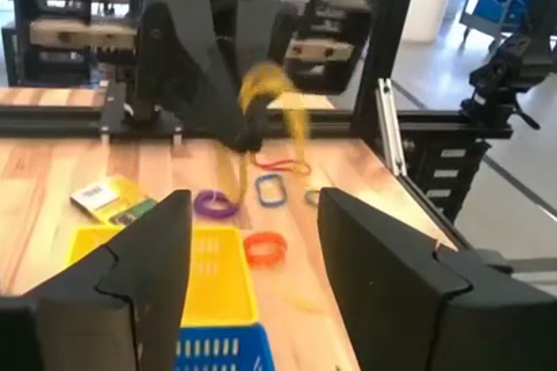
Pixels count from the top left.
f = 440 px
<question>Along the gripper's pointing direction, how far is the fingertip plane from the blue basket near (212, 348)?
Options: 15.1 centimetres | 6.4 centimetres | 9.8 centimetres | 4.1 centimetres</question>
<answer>15.1 centimetres</answer>
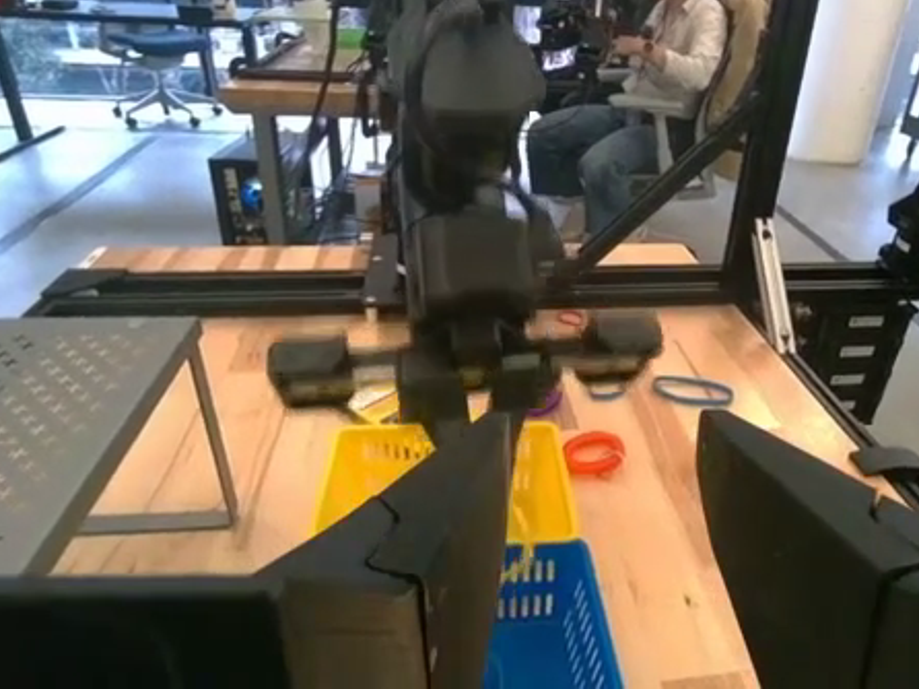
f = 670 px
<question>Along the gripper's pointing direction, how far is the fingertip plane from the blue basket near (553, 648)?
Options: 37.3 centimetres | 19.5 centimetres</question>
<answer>19.5 centimetres</answer>
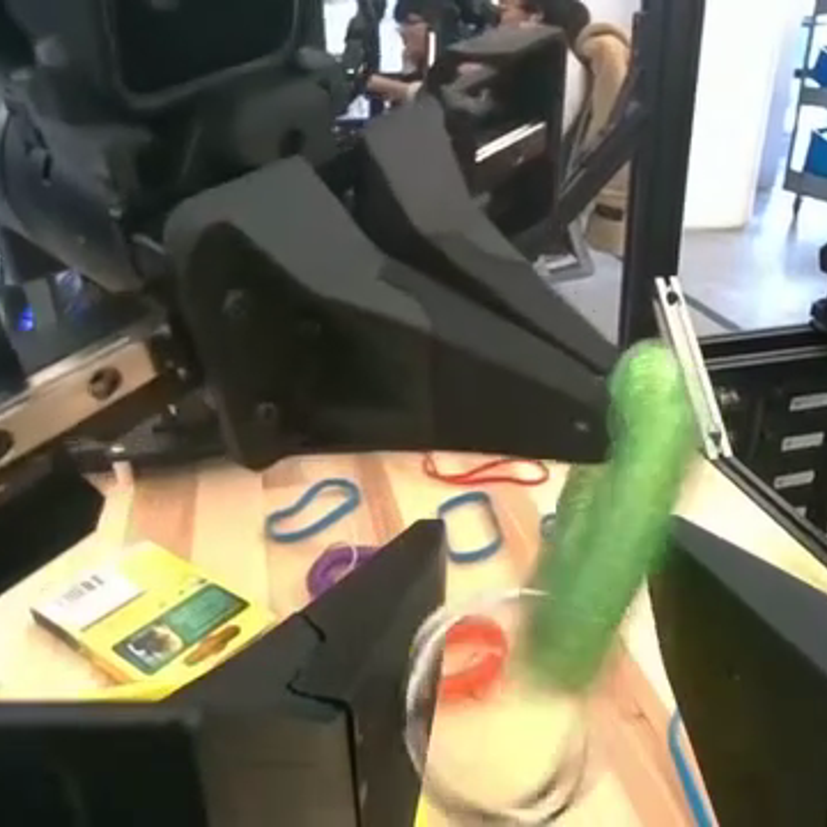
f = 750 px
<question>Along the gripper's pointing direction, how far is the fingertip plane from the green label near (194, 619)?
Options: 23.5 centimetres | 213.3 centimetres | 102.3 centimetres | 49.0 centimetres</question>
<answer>23.5 centimetres</answer>
